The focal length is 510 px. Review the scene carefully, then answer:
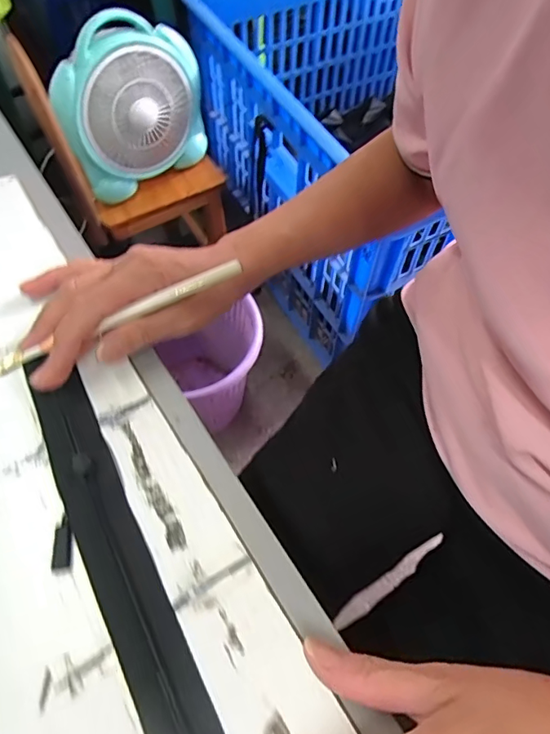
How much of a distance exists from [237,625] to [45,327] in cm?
20.9

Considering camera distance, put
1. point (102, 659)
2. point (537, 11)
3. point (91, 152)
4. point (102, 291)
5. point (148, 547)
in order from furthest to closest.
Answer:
1. point (91, 152)
2. point (102, 291)
3. point (148, 547)
4. point (102, 659)
5. point (537, 11)

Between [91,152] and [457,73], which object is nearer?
[457,73]

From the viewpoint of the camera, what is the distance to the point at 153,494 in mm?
293

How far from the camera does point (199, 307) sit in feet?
1.111

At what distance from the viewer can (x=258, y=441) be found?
1.071 meters

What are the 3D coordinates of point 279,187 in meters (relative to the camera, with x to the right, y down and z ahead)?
(0.008, -0.324, 0.896)

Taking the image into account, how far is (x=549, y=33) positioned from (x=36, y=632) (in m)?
0.352

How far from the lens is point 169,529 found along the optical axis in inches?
11.19

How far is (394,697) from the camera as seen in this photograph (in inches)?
9.20

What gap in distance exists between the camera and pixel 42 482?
29.2 centimetres

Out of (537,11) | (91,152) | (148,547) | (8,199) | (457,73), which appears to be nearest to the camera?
(537,11)

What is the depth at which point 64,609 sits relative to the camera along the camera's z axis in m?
0.264

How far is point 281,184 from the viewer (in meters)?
0.884

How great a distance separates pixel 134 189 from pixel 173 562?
2.318 feet

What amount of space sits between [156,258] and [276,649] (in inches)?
9.27

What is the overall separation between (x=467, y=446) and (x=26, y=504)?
28.6cm

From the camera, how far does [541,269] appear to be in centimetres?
23.6

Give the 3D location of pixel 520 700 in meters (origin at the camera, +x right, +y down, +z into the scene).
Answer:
(0.101, 0.137, 0.219)

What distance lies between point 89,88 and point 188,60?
16.2cm

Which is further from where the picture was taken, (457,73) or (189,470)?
(189,470)

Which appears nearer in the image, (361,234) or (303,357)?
(361,234)

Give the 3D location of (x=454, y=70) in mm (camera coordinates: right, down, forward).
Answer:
(82, -136, 225)
